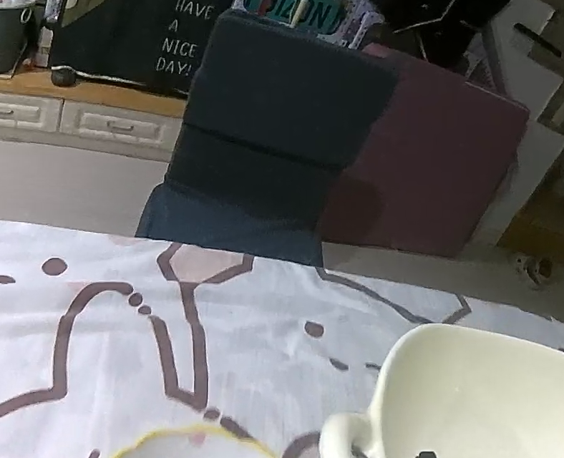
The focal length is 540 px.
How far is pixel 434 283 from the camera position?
2.05 m

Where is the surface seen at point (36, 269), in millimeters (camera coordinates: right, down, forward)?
(-224, 26, 449)

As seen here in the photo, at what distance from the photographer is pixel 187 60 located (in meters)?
1.88

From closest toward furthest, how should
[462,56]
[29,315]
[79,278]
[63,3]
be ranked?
[29,315]
[79,278]
[63,3]
[462,56]

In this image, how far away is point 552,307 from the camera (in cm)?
224.1

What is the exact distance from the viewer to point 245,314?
486 millimetres

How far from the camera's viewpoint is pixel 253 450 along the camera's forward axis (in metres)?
0.33

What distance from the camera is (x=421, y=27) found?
1.76 metres

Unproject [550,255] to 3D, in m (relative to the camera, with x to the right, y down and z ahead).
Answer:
(1.403, 0.099, 2.561)

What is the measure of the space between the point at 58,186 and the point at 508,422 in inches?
71.06

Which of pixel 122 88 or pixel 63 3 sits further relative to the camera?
pixel 122 88

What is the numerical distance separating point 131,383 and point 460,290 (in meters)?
1.90

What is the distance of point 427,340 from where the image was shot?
181 mm

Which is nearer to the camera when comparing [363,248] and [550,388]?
[550,388]

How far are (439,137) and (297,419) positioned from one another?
1637 millimetres

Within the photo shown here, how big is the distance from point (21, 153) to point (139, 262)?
1623 mm

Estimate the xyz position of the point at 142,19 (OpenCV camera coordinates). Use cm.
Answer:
(-51.6, -75.9, 177.0)

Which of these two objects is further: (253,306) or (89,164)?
(89,164)

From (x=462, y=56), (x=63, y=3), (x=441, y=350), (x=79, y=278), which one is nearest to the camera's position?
(x=441, y=350)

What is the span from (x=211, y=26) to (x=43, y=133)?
72.9 centimetres

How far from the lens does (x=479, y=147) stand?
1.94m

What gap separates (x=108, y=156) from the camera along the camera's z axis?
1.98 meters

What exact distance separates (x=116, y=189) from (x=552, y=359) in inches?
70.26
